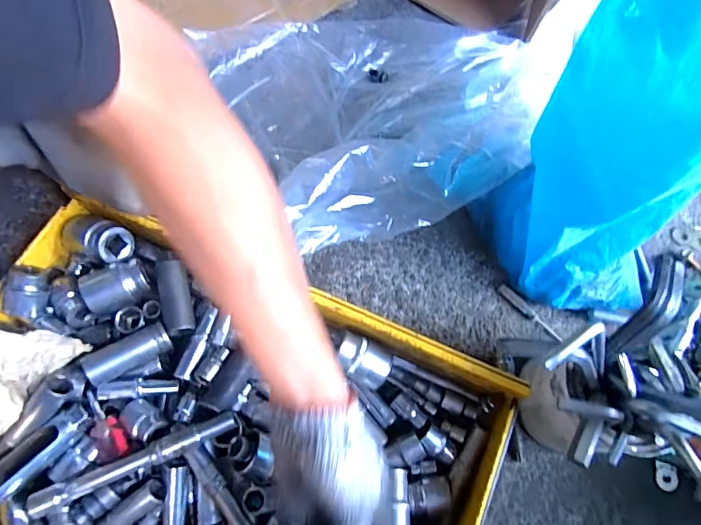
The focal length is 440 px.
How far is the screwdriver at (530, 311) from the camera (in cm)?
52.6
